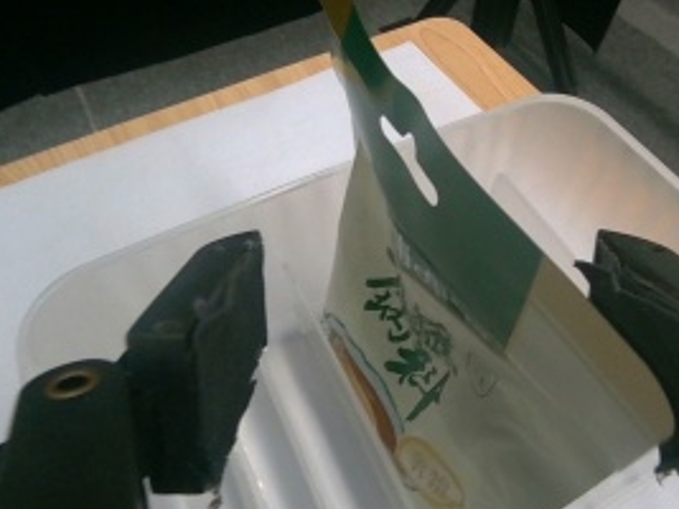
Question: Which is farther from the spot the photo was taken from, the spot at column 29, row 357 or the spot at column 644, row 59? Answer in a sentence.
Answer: The spot at column 644, row 59 is farther.

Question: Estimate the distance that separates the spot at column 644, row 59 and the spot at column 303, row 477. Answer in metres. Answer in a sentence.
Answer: The distance is about 1.477 m.

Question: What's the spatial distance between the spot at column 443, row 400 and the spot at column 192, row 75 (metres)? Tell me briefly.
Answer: Just about 1.293 m.

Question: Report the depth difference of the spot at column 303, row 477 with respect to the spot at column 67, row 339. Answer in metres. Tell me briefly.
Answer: Around 0.040 m deeper.

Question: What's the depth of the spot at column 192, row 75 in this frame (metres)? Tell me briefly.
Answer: 1.307 m from the camera.

